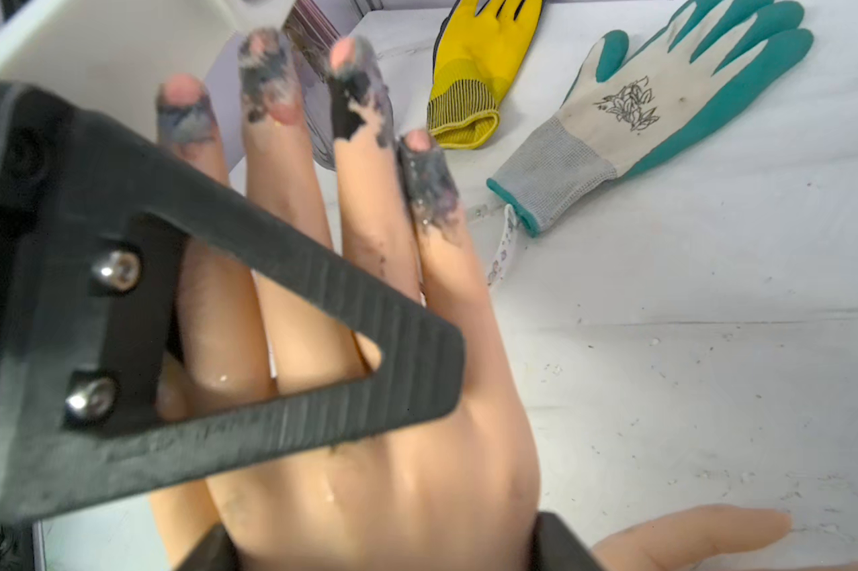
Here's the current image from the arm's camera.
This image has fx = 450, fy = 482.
depth reading for the teal glove (millimetres): 323
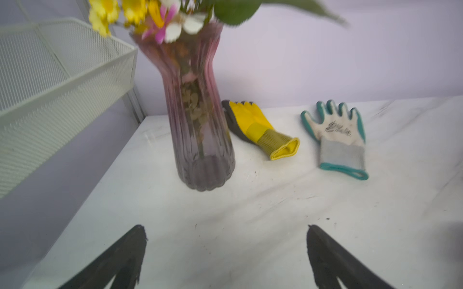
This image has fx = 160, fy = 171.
depth reading for the teal-and-white glove near [340, 133] (millimetres): 331
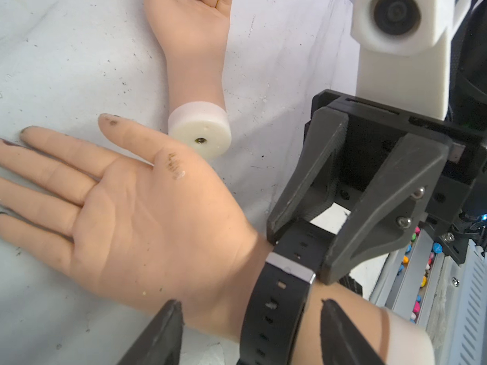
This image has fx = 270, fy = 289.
depth reading for the black watch (millimetres): 109
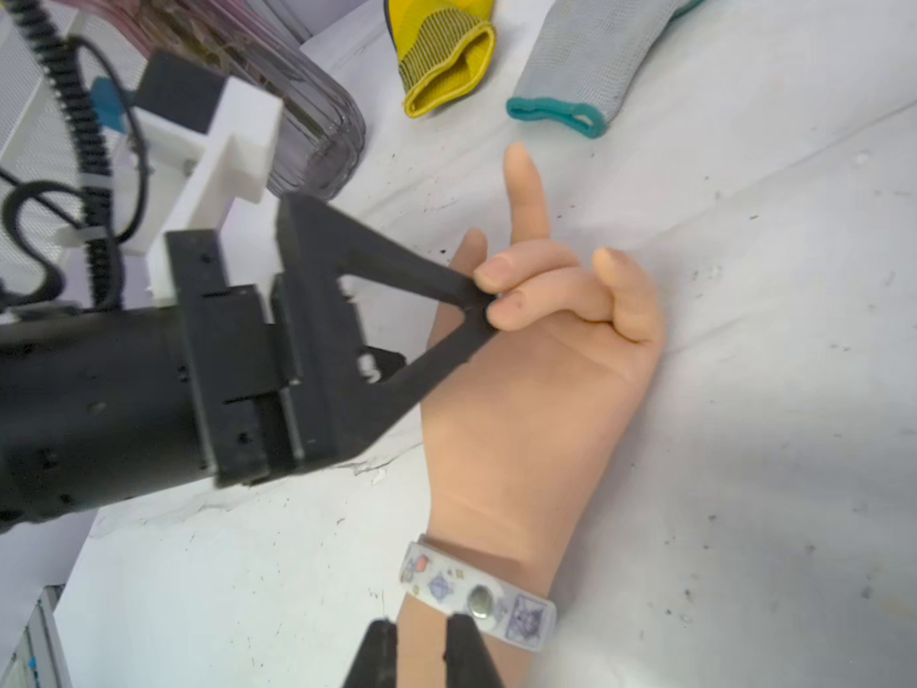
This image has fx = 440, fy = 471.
depth reading for the yellow glove near [444, 34] (millimetres): 301
